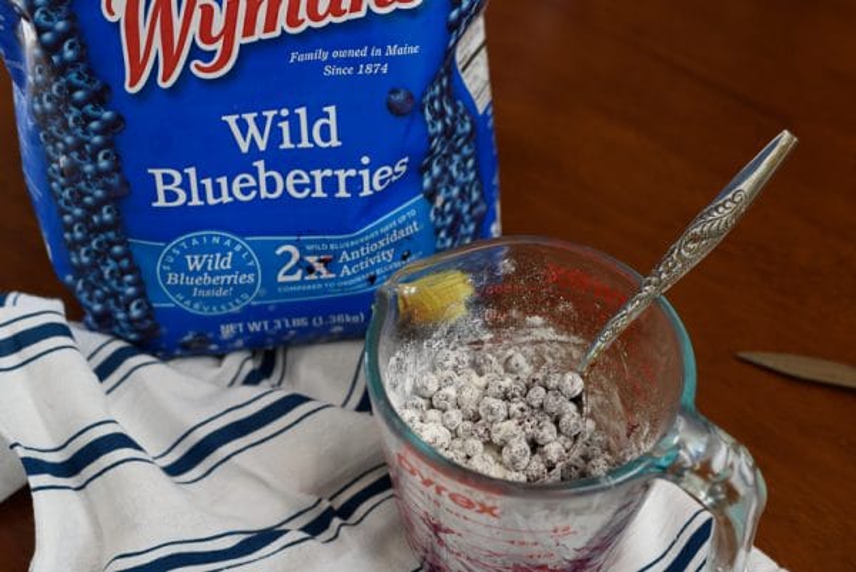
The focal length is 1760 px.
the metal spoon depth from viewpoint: 60.9 cm
